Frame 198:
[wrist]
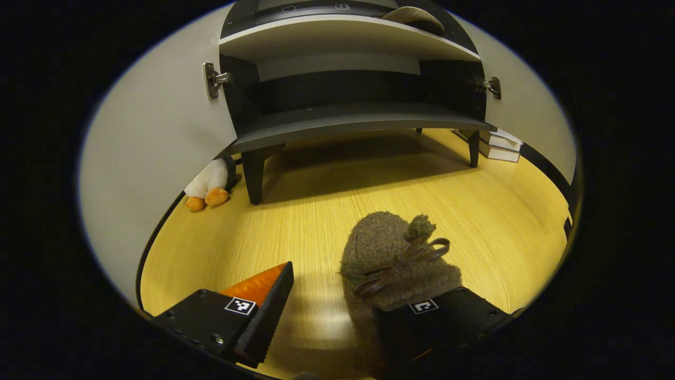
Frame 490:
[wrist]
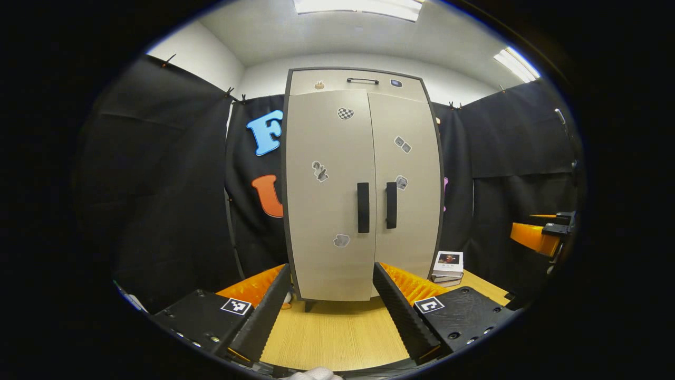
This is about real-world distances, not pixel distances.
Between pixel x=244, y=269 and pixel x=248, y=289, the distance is 119.4 centimeters.
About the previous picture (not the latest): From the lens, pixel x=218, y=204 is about 26.9 centimeters away.
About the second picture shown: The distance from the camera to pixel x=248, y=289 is 8.4 centimeters.
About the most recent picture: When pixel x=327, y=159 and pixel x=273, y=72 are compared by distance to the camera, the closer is pixel x=327, y=159.
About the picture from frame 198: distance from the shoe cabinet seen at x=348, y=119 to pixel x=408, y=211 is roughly 15.9 centimeters
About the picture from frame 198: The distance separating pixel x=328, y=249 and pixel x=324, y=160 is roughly 22.6 centimeters.
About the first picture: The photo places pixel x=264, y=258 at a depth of 17.6 centimeters.
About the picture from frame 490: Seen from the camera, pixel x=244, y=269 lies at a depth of 95.7 centimeters.
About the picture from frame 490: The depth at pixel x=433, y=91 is 99.7 centimeters.
